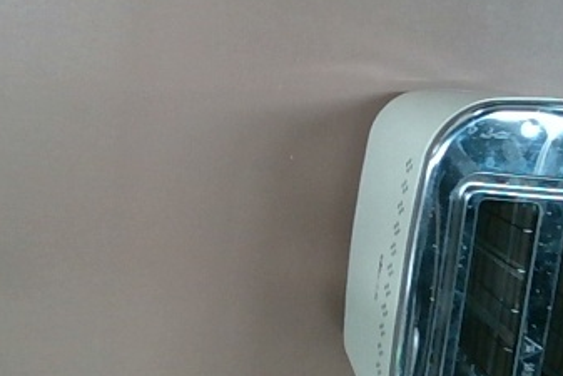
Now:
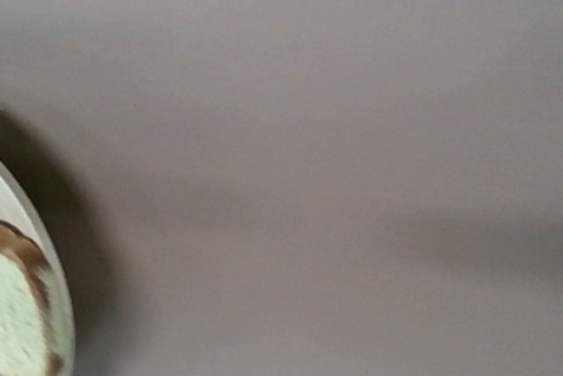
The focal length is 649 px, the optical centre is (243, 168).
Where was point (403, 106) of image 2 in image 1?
[48, 101]
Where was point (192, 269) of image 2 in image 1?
out of view
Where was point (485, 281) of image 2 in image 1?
[101, 219]
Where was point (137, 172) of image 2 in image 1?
out of view
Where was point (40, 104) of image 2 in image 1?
out of view
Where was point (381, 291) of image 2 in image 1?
[34, 231]
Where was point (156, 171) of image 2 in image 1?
out of view
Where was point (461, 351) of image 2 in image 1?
[88, 271]
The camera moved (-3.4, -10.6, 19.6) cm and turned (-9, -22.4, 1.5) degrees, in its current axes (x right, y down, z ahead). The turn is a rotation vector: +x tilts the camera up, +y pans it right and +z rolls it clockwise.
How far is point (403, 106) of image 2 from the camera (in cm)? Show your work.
Match in image 1: (48, 101)
Lens distortion: small
Corrected for the turn = (48, 101) rotated by (9, 22.4, -1.5) degrees = (303, 1)
Parallax in y = 1 - 106 = -105 px
Pixels from centre = 1 - 168 = -167 px
Depth = (focal length * move down - pixels from centre * move ahead) / parallax = (649 * (-10.6) - (-167) * 19.6) / (-105) = (-6879.4 - (-3273.2)) / (-105) = -3606.2 / (-105) = 34.3 cm
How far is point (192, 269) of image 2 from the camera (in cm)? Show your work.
Match in image 1: out of view, so can't triangulate
Estimated depth ≈ 41.8 cm
